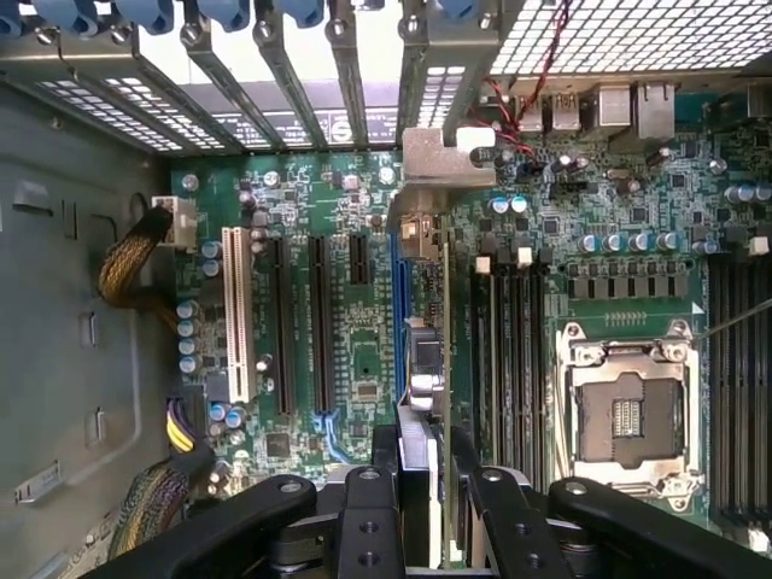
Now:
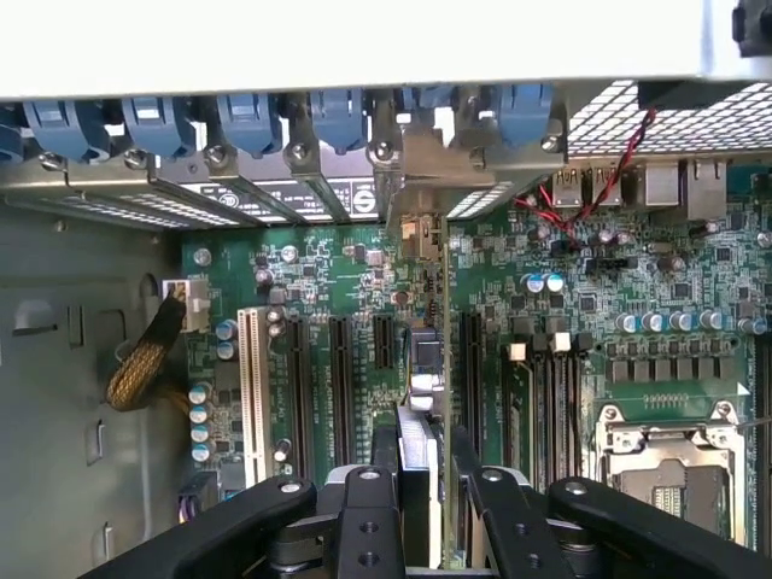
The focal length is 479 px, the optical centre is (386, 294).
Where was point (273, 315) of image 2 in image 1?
[255, 233]
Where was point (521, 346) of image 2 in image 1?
[486, 259]
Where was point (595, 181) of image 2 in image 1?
[555, 107]
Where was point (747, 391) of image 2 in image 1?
[701, 310]
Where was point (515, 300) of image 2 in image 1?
[483, 223]
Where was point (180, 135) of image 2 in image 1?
[159, 5]
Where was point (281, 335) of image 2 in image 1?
[263, 255]
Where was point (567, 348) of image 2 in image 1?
[529, 261]
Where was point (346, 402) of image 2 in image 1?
[324, 316]
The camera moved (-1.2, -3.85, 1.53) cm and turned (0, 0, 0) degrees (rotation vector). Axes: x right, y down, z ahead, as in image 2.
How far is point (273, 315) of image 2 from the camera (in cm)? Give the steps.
Match in image 1: (255, 233)
Lens distortion: small
With the camera's turn undone = (255, 233) rotated by (0, 0, 0) degrees = (255, 233)
Disparity in y = 233 - 315 = -82 px
Pixels from centre = 233 - 294 = -61 px
Depth = (focal length * move down - pixels from centre * move ahead) / disparity = (479 * (-3.85) - (-61) * 1.53) / (-82) = (-1844.15 - (-93.33)) / (-82) = -1750.82 / (-82) = 21.4 cm
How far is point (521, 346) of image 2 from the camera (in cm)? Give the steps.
Match in image 1: (486, 259)
Lens distortion: small
With the camera's turn undone = (486, 259) rotated by (0, 0, 0) degrees = (486, 259)
Disparity in y = 259 - 346 = -87 px
Pixels from centre = 259 - 294 = -35 px
Depth = (focal length * move down - pixels from centre * move ahead) / disparity = (479 * (-3.85) - (-35) * 1.53) / (-87) = (-1844.15 - (-53.55)) / (-87) = -1790.6 / (-87) = 20.6 cm
